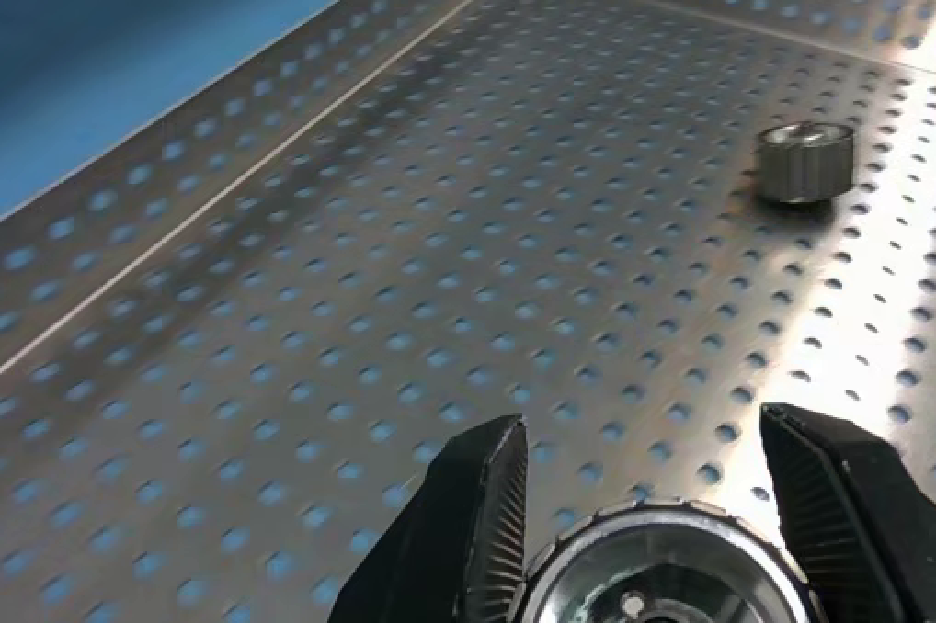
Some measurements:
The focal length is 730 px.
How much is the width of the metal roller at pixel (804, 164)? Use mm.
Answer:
around 36 mm
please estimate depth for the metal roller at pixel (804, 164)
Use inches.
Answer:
around 10.5 in
